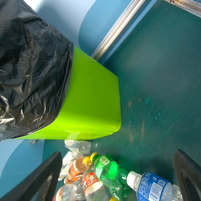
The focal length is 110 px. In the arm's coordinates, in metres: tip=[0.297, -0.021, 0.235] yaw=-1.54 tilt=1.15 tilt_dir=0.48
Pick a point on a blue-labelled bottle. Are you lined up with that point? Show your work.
Blue-labelled bottle: pixel (152, 188)
Going straight down, the gripper lands at: (188, 156)
Offset right in the picture ≈ -0.062 m
Offset up in the picture ≈ -0.050 m
Picture right, in the arm's axes = (cos(yaw), sin(yaw)) = (cos(-1.54), sin(-1.54)) = (0.031, -1.000)
Picture up, in the arm's axes = (-sin(yaw), cos(yaw)) = (1.000, 0.031)
Move = offset right * picture right + offset up * picture up = -0.062 * (0.031, -1.000) + (-0.050) * (1.000, 0.031) = (-0.052, 0.060) m
Goal = tip + move = (0.297, -0.021) + (-0.052, 0.060) = (0.245, 0.039) m
Length of the move = sqrt((-0.052)^2 + 0.060^2) = 0.079 m
Lined up (within 0.02 m)? 0.079 >= 0.02, so no
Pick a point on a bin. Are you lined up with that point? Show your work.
Bin: pixel (91, 97)
Going straight down, the gripper lands at: (188, 156)
Offset right in the picture ≈ -0.186 m
Offset up in the picture ≈ 0.150 m
Picture right, in the arm's axes = (cos(yaw), sin(yaw)) = (cos(-1.54), sin(-1.54)) = (0.031, -1.000)
Picture up, in the arm's axes = (-sin(yaw), cos(yaw)) = (1.000, 0.031)
Move = offset right * picture right + offset up * picture up = -0.186 * (0.031, -1.000) + 0.150 * (1.000, 0.031) = (0.144, 0.191) m
Goal = tip + move = (0.297, -0.021) + (0.144, 0.191) = (0.441, 0.170) m
Length of the move = sqrt(0.144^2 + 0.191^2) = 0.239 m
Lined up (within 0.02 m)? 0.239 >= 0.02, so no
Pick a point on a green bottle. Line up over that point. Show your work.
Green bottle: pixel (109, 172)
Going straight down, the gripper lands at: (188, 156)
Offset right in the picture ≈ -0.188 m
Offset up in the picture ≈ -0.033 m
Picture right, in the arm's axes = (cos(yaw), sin(yaw)) = (cos(-1.54), sin(-1.54)) = (0.031, -1.000)
Picture up, in the arm's axes = (-sin(yaw), cos(yaw)) = (1.000, 0.031)
Move = offset right * picture right + offset up * picture up = -0.188 * (0.031, -1.000) + (-0.033) * (1.000, 0.031) = (-0.039, 0.187) m
Goal = tip + move = (0.297, -0.021) + (-0.039, 0.187) = (0.258, 0.166) m
Length of the move = sqrt((-0.039)^2 + 0.187^2) = 0.191 m
Lined up before the move (within 0.02 m)? 0.191 >= 0.02, so no
